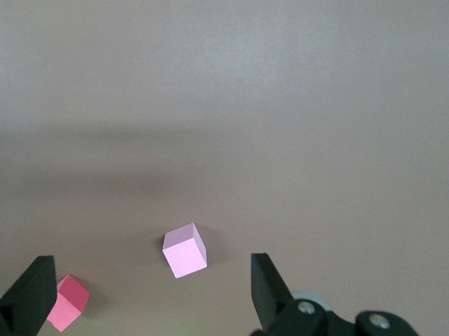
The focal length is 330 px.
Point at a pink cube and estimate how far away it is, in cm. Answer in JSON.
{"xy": [185, 251], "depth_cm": 57.3}
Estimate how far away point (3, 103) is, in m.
0.610
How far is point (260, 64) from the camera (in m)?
0.577
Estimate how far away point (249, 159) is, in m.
0.605
